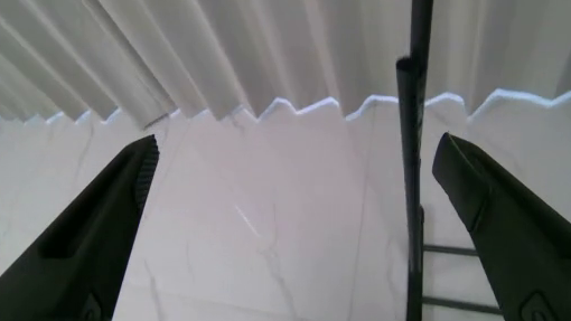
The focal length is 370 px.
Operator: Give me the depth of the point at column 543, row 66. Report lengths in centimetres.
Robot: About 109.4 centimetres from the camera.
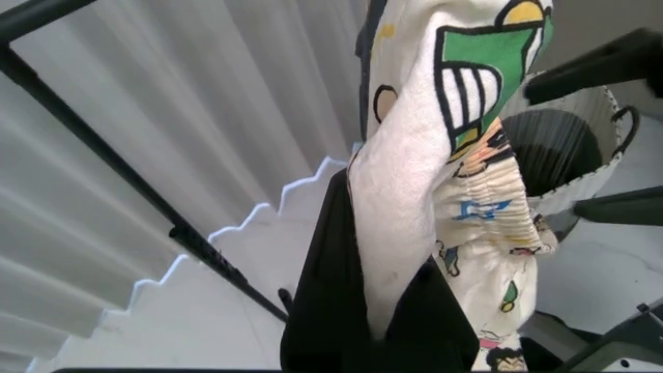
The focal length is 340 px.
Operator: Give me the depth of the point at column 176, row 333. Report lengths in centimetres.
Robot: About 131.6 centimetres from the camera.
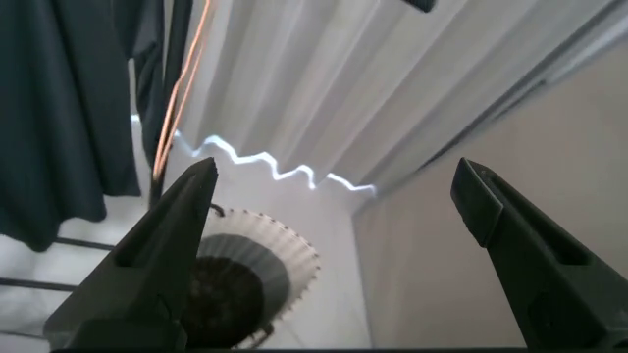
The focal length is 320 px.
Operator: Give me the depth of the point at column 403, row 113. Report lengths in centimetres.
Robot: About 133.5 centimetres from the camera.
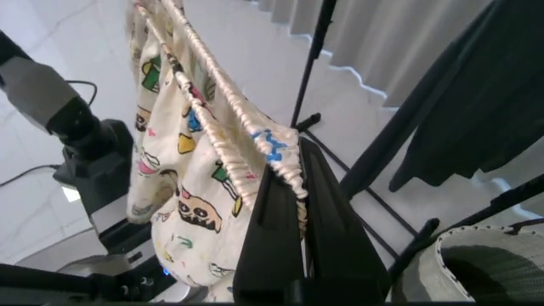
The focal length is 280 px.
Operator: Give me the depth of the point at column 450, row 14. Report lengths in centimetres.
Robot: About 111.6 centimetres from the camera.
